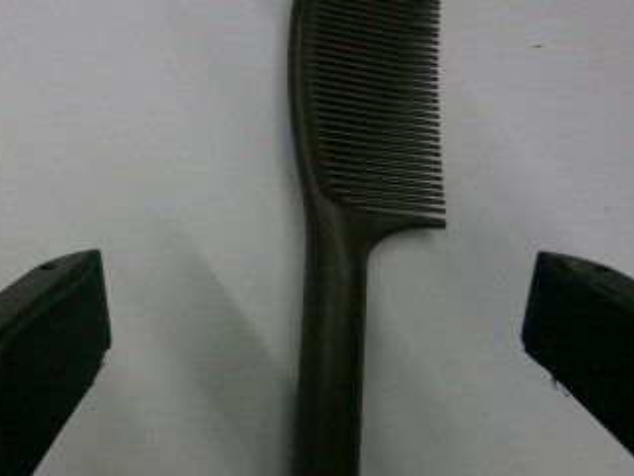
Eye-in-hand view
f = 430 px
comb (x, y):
(x=345, y=246)
